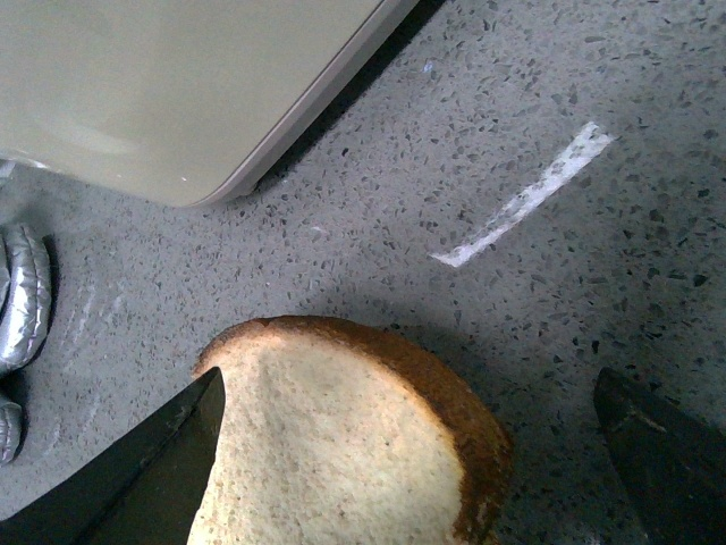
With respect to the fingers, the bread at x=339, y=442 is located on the left.
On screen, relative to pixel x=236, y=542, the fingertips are higher.
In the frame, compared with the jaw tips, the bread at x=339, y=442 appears lower.
